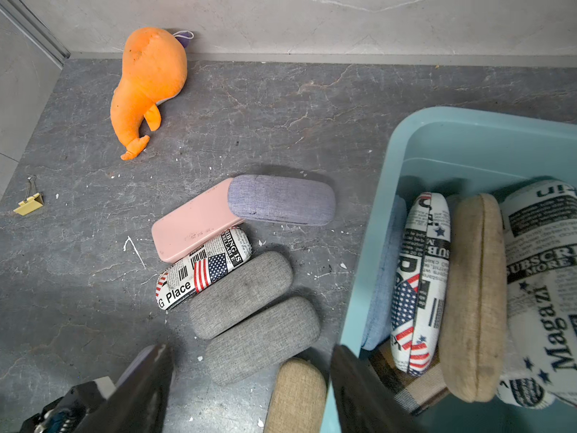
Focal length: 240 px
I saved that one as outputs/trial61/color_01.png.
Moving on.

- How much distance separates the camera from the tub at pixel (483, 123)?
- The camera is separated from the tub at pixel (483, 123) by 8.5 inches.
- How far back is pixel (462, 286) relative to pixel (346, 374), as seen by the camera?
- Relative to pixel (346, 374), pixel (462, 286) is further back by 5.3 inches.
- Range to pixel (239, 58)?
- Pixel (239, 58) appears at a camera distance of 19.1 inches.
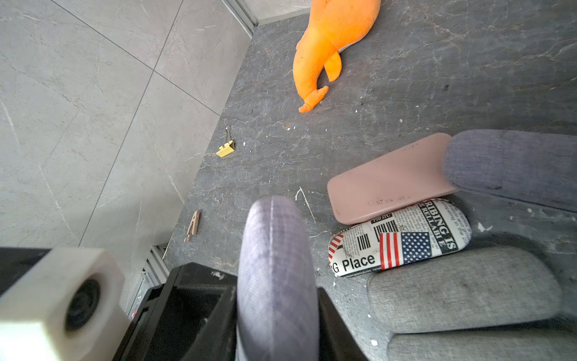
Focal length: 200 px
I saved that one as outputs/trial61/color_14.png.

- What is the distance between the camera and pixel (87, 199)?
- Looking through the camera, pixel (87, 199) is about 19.0 inches away.
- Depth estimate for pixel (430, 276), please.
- The distance between the lens and pixel (430, 276) is 8.6 inches.
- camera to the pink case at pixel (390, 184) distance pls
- Along the camera's viewing axis, the pink case at pixel (390, 184) is 10.4 inches out.
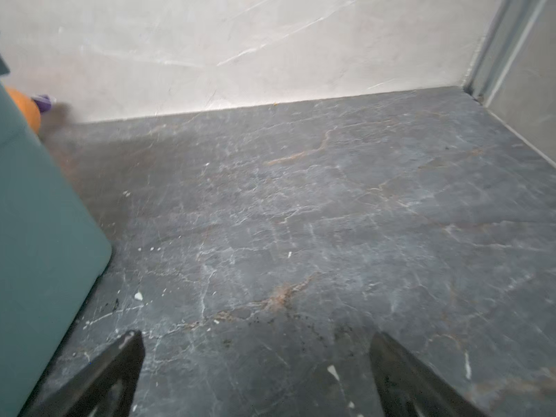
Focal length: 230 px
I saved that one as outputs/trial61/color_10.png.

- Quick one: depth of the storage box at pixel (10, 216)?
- Measured from the camera, the storage box at pixel (10, 216) is 5.2 inches away.
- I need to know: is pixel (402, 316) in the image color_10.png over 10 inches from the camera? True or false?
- false
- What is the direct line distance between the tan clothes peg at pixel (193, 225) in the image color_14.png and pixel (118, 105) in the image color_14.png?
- The actual distance between the tan clothes peg at pixel (193, 225) in the image color_14.png and pixel (118, 105) in the image color_14.png is close to 12.6 inches.
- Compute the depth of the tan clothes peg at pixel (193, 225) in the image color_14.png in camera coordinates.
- Along the camera's viewing axis, the tan clothes peg at pixel (193, 225) in the image color_14.png is 20.7 inches out.
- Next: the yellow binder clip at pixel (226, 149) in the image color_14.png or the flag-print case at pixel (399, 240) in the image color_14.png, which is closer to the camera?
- Of the yellow binder clip at pixel (226, 149) in the image color_14.png and the flag-print case at pixel (399, 240) in the image color_14.png, the shallower in depth is the flag-print case.
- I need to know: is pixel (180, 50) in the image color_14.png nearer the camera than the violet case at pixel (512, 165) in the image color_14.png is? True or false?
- false
